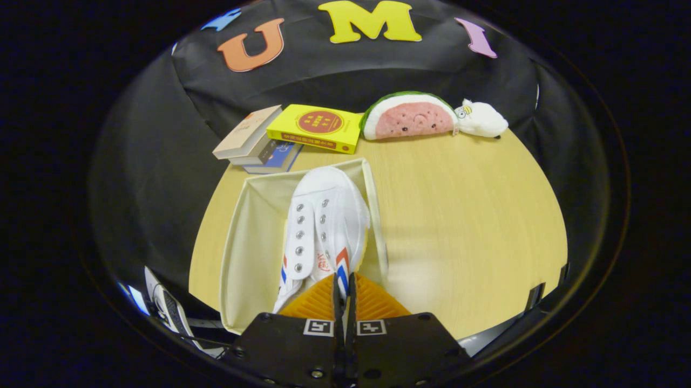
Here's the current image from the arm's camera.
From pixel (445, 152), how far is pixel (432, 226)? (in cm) 26.3 centimeters
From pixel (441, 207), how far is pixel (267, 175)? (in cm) 34.1 centimeters
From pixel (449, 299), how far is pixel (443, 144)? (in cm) 46.7 centimeters
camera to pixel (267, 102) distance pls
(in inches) 24.0 inches
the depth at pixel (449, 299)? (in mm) 215 millimeters
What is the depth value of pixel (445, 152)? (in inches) 16.8 inches
